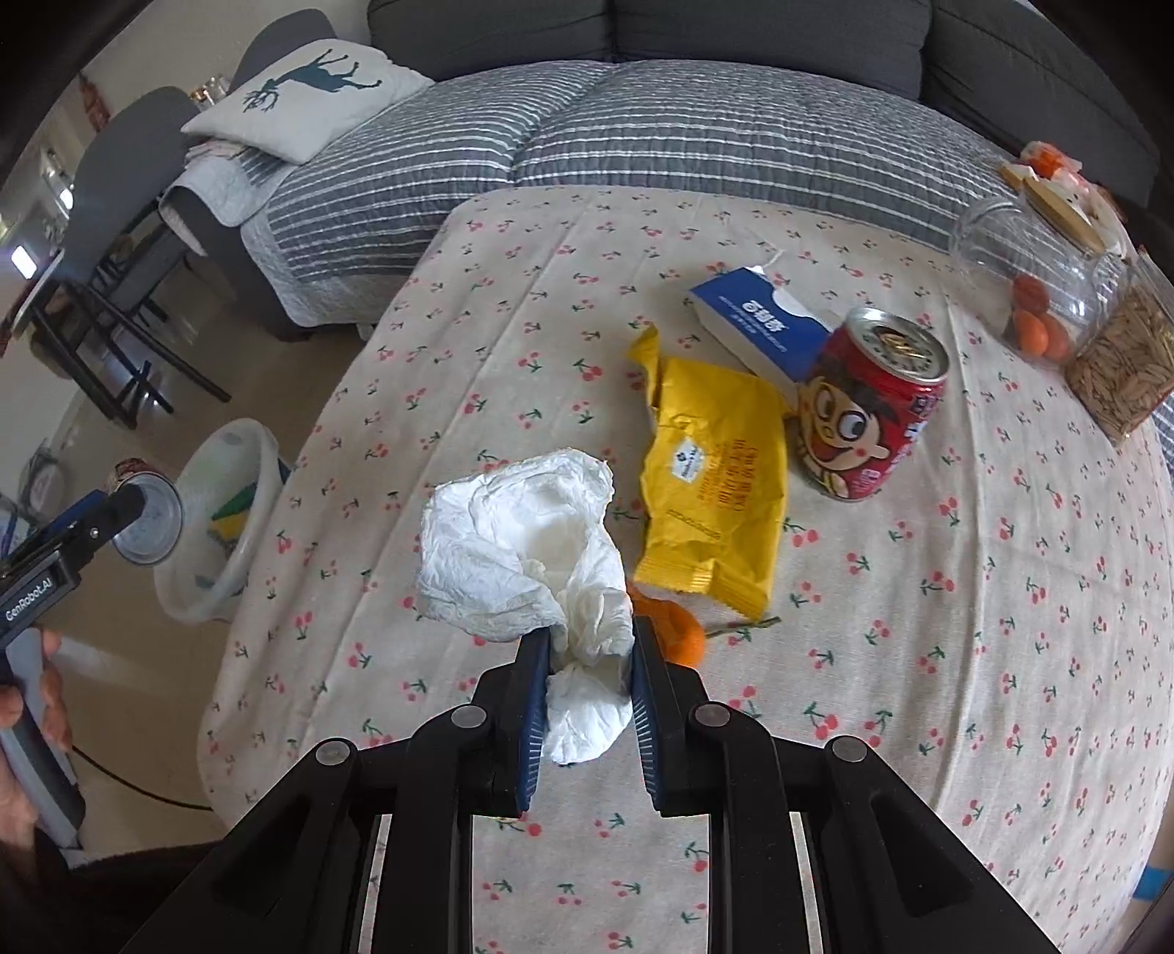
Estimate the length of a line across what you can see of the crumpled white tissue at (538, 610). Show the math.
Real span ≈ 5.0 cm
Endpoints: (446, 624), (629, 597)
Span in pixels = sqrt((629 - 446)^2 + (624 - 597)^2) = 185 px
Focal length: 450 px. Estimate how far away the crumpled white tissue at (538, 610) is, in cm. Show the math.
Depth = focal length * real span / span in pixels = 450 * 5.0 / 185 = 12.2 cm
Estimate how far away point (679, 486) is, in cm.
19.8
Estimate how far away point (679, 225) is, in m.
0.30
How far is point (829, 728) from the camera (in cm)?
15.9
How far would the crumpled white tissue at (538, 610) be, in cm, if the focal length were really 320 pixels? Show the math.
Depth = focal length * real span / span in pixels = 320 * 5.0 / 185 = 8.6 cm
